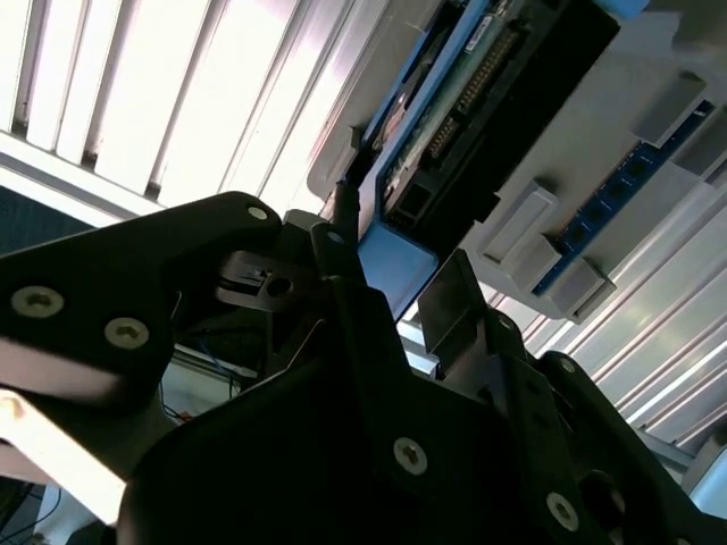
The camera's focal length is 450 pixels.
Q1. So how far away from us is pixel (x=601, y=80) in this picture?
A1. 0.235 metres

Q2. For this photo, is the disk seen at (x=500, y=115) or pixel (x=269, y=115) closer to the camera?
A2. the disk seen at (x=500, y=115)

Q3. Quick one: depth of pixel (x=612, y=256)?
A3. 0.293 metres

Q4. What's the range from the camera to pixel (x=126, y=260)?
A4. 0.077 metres

